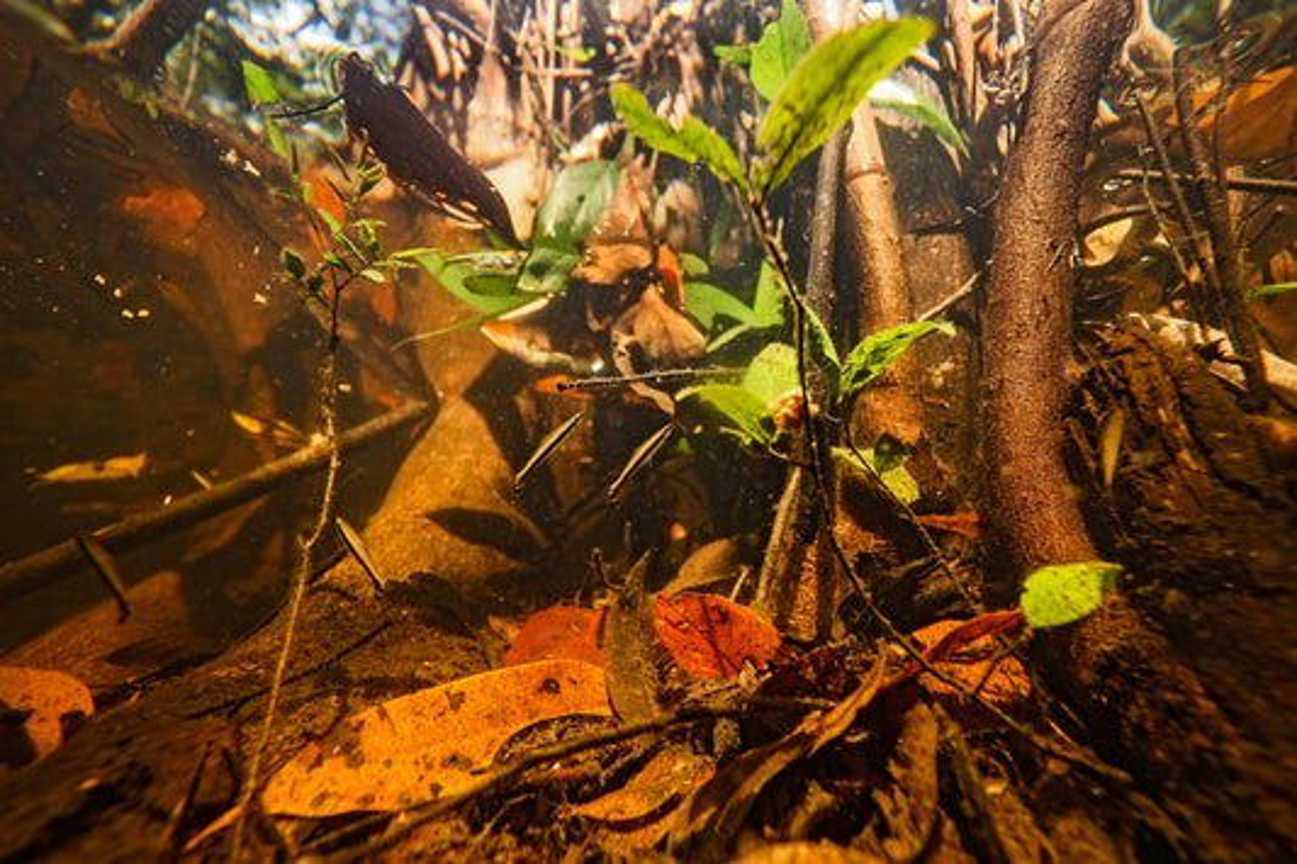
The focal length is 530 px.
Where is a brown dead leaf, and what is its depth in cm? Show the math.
Pixel: (431, 741)
Edges: (264, 804), (602, 672)
Apparent size = √((602 - 264)² + (804 - 672)²) = 363 px
True size ≈ 11.8 cm
Distance from the camera = focal length × true size / apparent size = 530 × 11.8 / 363 = 17.2 cm
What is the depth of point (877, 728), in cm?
14.8
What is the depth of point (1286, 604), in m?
0.131
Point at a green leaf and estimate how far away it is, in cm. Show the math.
Pixel: (831, 91)
Edges: (755, 181), (904, 18)
Apparent size = √((904 - 755)² + (181 - 18)²) = 221 px
True size ≈ 4.7 cm
Distance from the camera = focal length × true size / apparent size = 530 × 4.7 / 221 = 11.3 cm
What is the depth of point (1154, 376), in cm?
17.8
